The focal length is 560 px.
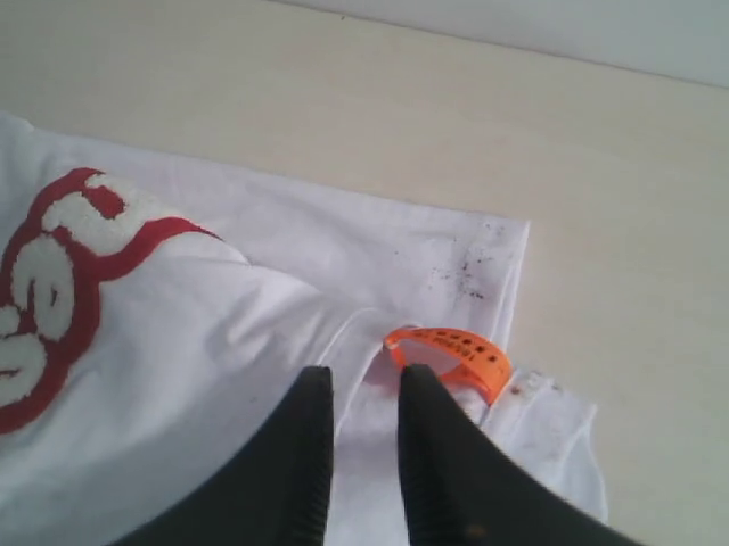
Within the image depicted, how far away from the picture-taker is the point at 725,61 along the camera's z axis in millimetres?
263

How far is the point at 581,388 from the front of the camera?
0.751ft

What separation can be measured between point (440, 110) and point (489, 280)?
10.0 cm

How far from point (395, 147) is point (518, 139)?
2.45 inches

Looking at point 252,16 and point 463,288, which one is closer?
point 463,288

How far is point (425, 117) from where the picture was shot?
0.299 meters

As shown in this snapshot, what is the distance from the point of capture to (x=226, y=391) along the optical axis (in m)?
0.254

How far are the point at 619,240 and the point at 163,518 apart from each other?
0.235m

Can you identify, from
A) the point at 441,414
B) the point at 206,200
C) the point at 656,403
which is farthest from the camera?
the point at 206,200

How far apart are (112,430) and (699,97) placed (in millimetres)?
318

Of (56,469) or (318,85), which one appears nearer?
(56,469)

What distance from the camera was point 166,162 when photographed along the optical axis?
0.312 m

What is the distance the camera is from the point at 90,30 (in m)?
0.373

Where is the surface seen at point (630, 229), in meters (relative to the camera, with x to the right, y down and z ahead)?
(0.121, -0.010, 0.255)

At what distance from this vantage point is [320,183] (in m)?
0.291

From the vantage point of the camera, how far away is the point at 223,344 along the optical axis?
262 millimetres

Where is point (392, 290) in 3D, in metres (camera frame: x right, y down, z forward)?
(0.014, 0.018, 0.261)
